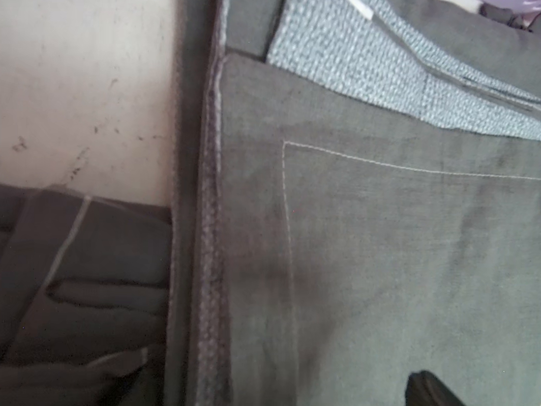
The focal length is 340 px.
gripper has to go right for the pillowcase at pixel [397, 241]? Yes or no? yes
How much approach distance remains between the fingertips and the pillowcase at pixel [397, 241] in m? 0.043 m
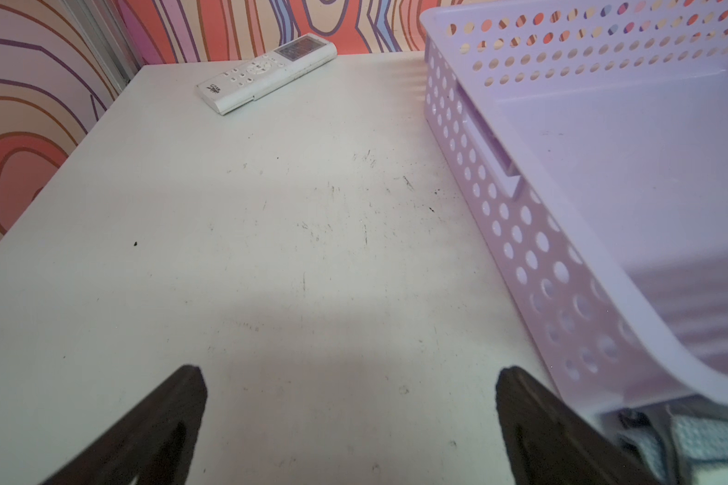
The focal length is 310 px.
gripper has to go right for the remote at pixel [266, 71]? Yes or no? no
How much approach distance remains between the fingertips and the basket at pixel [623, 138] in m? 0.193 m
